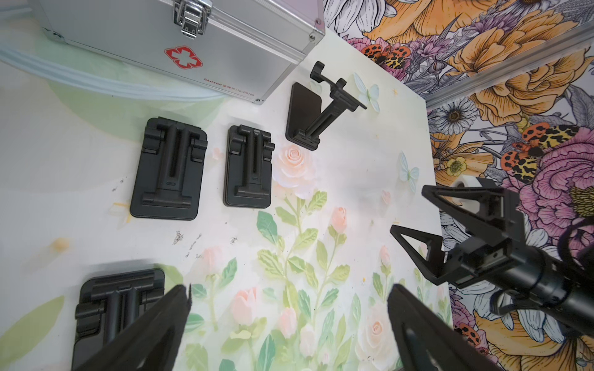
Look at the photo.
(1) What's the approach distance from the fingertips to the small red cross emblem, in centimeters? Round it. Say it as you would aloud.
Solution: twenty-two centimetres
(2) What's the straight-line gap from fingertip to the silver first-aid case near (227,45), in centimeters? Round it. Say it as you would aloud.
Solution: twenty-five centimetres
(3) To have my jaws aim straight at the small red cross emblem, which way in my camera view: up or down?
Solution: up
